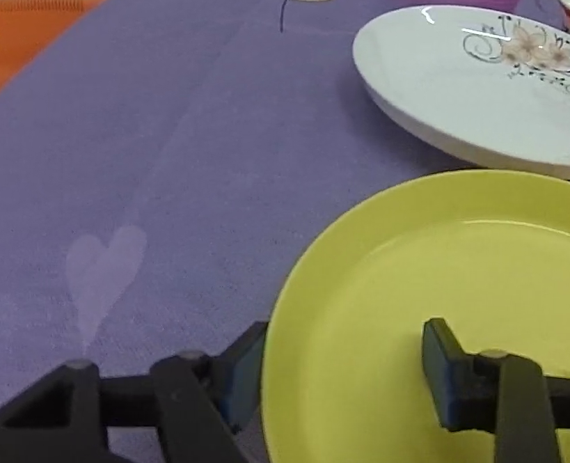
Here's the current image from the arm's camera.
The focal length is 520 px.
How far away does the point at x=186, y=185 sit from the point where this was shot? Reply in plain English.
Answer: Close to 231 mm.
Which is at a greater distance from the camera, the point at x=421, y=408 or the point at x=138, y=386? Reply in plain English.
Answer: Looks like the point at x=421, y=408.
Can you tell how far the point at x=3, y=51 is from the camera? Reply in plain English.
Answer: About 656 mm.
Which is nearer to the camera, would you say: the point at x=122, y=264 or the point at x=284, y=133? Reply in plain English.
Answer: The point at x=122, y=264, by the look of it.
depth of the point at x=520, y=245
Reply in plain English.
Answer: 182 mm or so.
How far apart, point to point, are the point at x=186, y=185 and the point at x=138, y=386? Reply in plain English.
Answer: Around 146 mm, point to point.
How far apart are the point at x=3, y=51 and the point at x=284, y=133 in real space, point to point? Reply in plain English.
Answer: About 619 mm.
